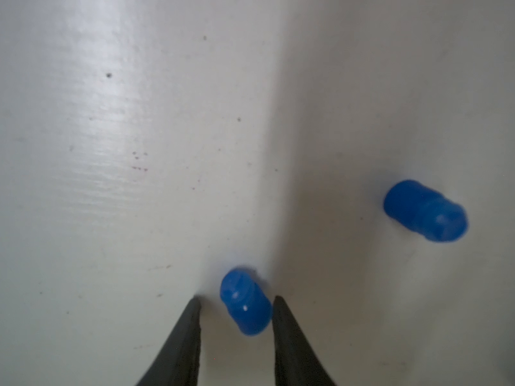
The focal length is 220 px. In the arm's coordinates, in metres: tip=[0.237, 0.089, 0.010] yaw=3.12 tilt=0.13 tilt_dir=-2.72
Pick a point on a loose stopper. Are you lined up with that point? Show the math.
Loose stopper: pixel (246, 304)
Spot straight below the gripper: (231, 300)
Offset right in the picture: about 0.003 m
Offset up in the picture: about 0.018 m
Picture right, in the arm's axes = (cos(yaw), sin(yaw)) = (cos(3.12), sin(3.12)) = (-1.000, 0.022)
Picture up, in the arm's axes = (-sin(yaw), cos(yaw)) = (-0.022, -1.000)
Move = offset right * picture right + offset up * picture up = 0.003 * (-1.000, 0.022) + 0.018 * (-0.022, -1.000) = (-0.003, -0.018) m
New position = tip + move = (0.237, 0.089) + (-0.003, -0.018) = (0.234, 0.071) m
Length of the move = sqrt((-0.003)^2 + (-0.018)^2) = 0.018 m
Lined up (within 0.02 m)? 0.018 < 0.02, so yes
